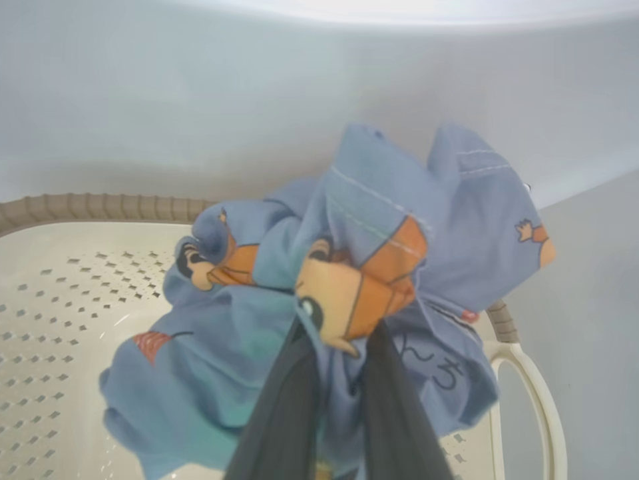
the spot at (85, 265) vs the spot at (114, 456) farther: The spot at (114, 456)
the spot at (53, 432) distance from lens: 226 millimeters
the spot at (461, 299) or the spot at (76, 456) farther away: The spot at (76, 456)
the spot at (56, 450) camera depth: 223 millimeters
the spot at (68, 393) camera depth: 236 millimeters
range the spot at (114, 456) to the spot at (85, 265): 149 millimeters
